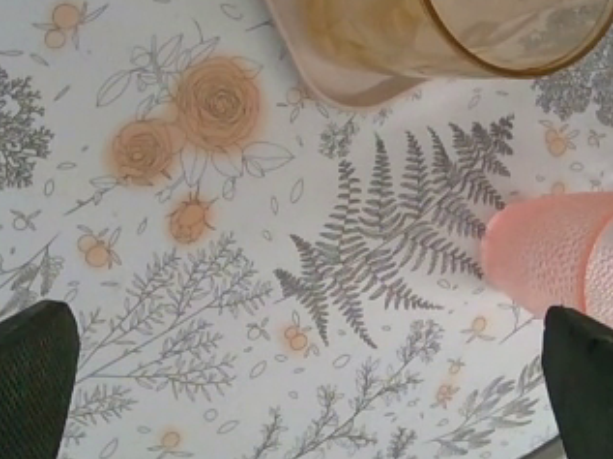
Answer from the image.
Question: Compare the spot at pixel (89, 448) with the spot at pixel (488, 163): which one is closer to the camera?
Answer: spot at pixel (89, 448)

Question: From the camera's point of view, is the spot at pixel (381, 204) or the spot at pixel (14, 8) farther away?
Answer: spot at pixel (381, 204)

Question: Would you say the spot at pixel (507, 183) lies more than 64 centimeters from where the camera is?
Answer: no

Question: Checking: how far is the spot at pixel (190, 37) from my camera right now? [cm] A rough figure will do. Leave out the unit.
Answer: 35

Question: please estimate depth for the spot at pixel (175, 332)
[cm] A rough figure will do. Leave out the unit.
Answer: 36

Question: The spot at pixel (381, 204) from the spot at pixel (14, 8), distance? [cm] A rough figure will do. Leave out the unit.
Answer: 20

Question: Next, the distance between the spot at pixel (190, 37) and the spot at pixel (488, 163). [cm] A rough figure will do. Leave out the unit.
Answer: 17

